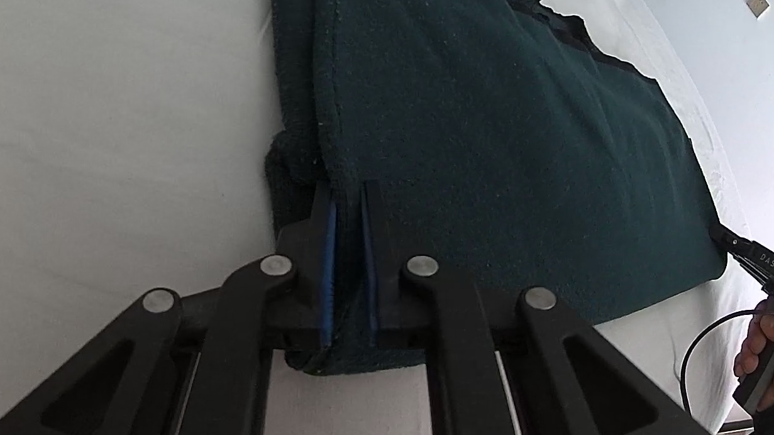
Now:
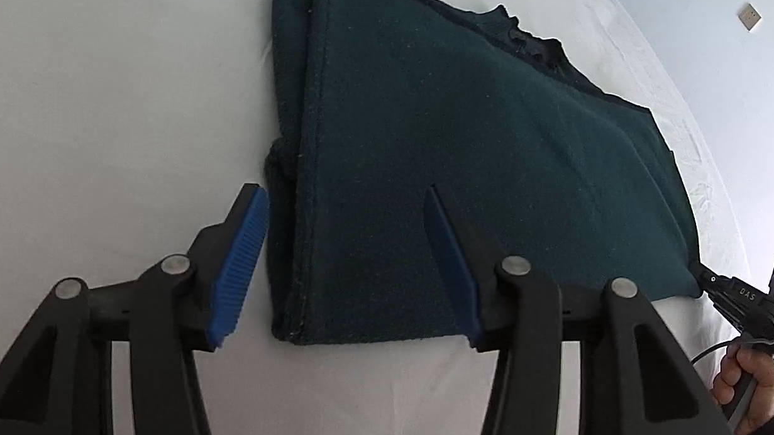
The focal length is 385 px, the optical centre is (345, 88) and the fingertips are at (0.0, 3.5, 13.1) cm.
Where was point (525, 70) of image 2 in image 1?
[549, 39]
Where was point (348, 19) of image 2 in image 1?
out of view
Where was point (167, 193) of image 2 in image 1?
[148, 201]
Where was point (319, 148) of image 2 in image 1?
[340, 116]
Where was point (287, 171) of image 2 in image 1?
[294, 173]
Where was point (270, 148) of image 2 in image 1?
[271, 144]
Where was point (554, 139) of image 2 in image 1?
[583, 114]
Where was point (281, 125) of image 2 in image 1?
[284, 115]
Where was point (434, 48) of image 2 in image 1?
[454, 10]
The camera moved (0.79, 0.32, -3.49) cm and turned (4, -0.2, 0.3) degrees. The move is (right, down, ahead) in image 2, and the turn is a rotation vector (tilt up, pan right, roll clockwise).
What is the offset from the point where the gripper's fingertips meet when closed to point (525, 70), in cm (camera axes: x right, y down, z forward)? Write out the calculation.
In image 1: (549, 39)
Lens distortion: too large to triangulate
Depth ~ 31.9 cm
Right of the camera ~ 16.1 cm
Down from the camera ~ -1.6 cm
From the fingertips = (right, down, depth) - fingertips = (16.1, -1.6, 31.9) - (0.0, 3.5, 13.1) = (16.1, -5.1, 18.8) cm
If I closed now, would that point be between the fingertips? no
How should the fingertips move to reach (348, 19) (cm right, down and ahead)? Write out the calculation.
In image 1: out of view, so can't triangulate
Depth ~ 24.4 cm
Right of the camera ~ 0.1 cm
Down from the camera ~ -4.5 cm
From the fingertips = (right, down, depth) - fingertips = (0.1, -4.5, 24.4) - (0.0, 3.5, 13.1) = (0.1, -8.0, 11.3) cm
If I closed now, would that point be between the fingertips? no
